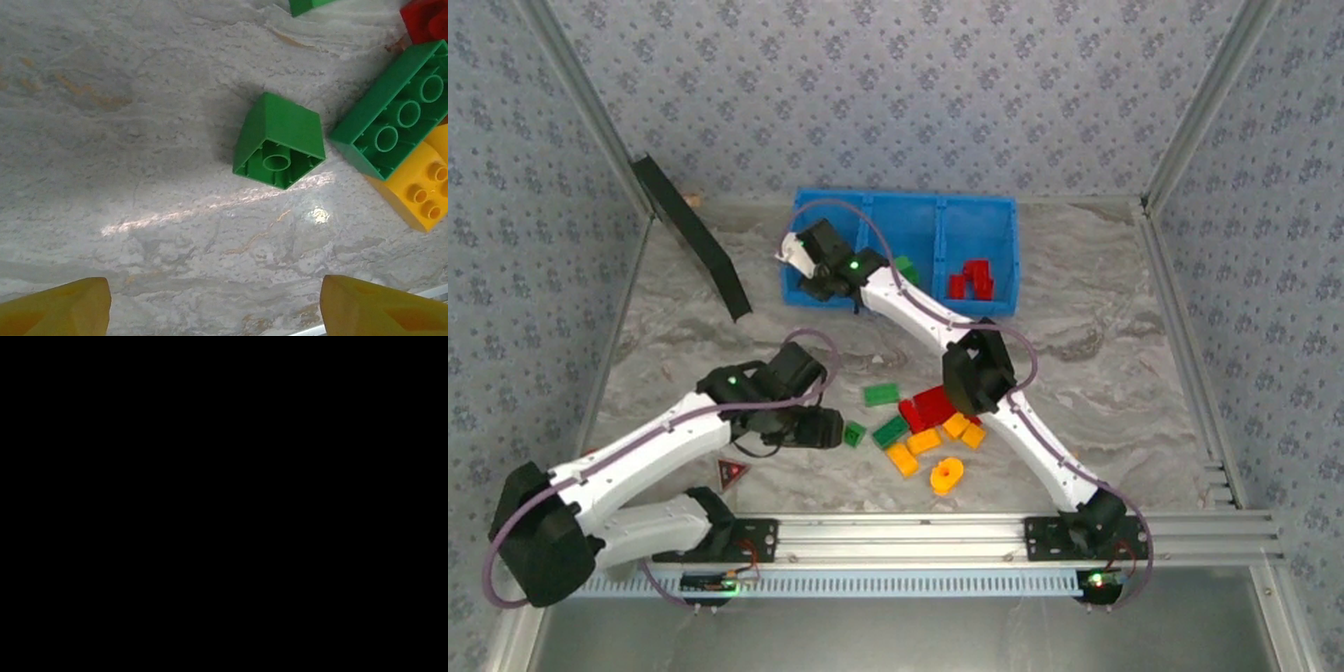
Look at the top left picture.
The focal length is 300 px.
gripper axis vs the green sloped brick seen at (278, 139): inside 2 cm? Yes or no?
No.
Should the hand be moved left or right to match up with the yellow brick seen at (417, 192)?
Right.
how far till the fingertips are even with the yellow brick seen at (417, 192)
7.4 cm.
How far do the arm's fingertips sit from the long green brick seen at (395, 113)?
12.3 cm.
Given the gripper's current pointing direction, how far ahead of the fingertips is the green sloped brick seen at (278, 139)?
5.1 cm.
